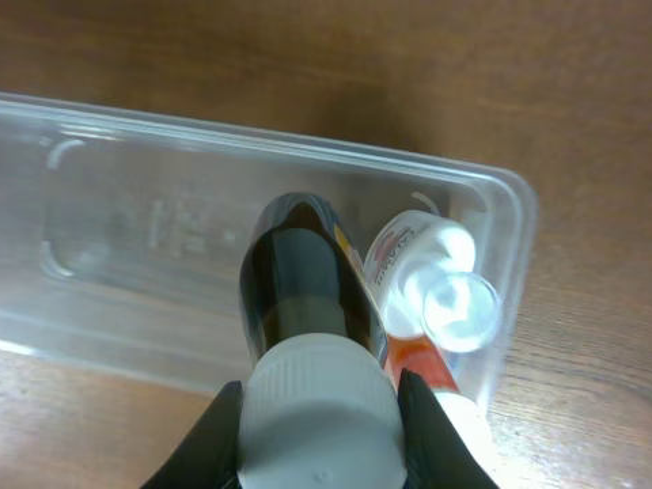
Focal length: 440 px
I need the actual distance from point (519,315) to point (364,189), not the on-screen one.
About 5.5 in, straight-line.
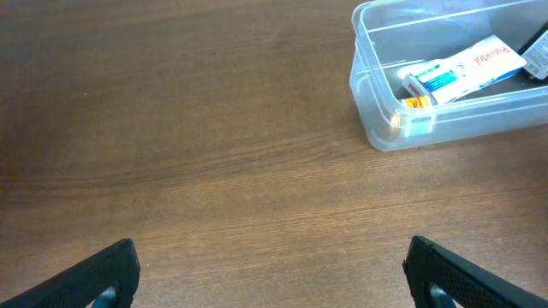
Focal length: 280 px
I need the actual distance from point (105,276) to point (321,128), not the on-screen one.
About 11.1 in, straight-line.
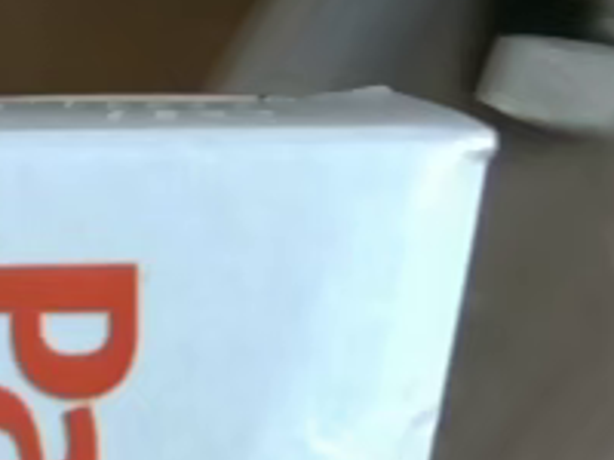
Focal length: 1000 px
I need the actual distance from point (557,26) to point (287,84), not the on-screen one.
About 3.1 in, straight-line.
